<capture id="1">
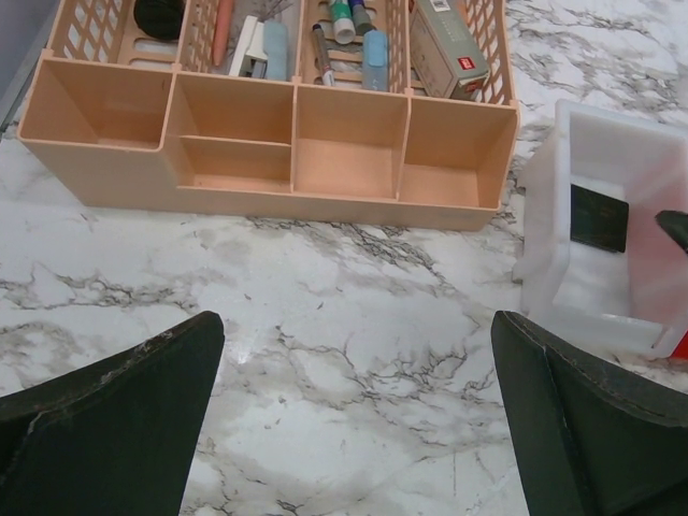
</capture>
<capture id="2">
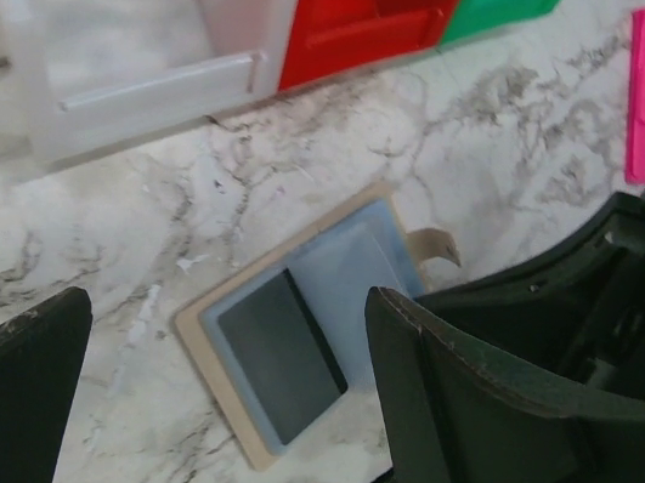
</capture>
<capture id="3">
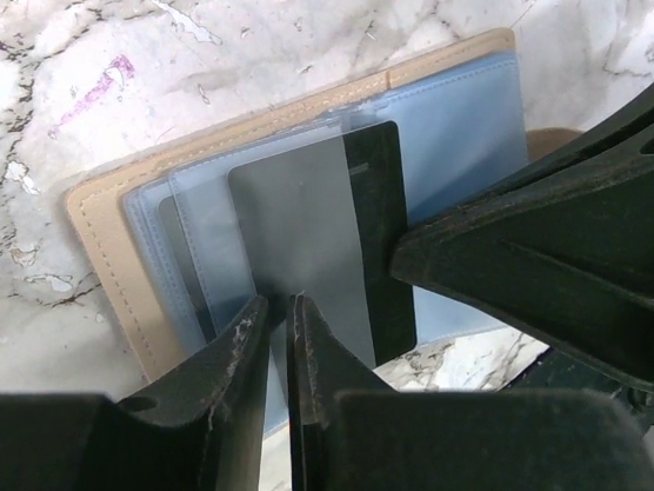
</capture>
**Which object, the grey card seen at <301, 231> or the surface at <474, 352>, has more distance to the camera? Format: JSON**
{"result": "surface at <474, 352>"}

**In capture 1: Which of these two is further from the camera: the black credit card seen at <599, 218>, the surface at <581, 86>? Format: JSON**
{"result": "surface at <581, 86>"}

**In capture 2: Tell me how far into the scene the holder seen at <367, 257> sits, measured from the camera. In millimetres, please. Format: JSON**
{"result_mm": 318}

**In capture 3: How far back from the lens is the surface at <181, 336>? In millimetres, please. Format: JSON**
{"result_mm": 147}

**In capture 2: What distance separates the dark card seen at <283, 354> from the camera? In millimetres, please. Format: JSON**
{"result_mm": 300}

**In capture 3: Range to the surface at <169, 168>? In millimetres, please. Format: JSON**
{"result_mm": 135}

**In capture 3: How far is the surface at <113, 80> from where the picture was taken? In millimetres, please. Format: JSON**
{"result_mm": 123}

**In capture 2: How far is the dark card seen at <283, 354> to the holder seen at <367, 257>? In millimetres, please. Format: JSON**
{"result_mm": 75}

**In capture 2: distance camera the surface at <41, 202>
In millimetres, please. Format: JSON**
{"result_mm": 228}

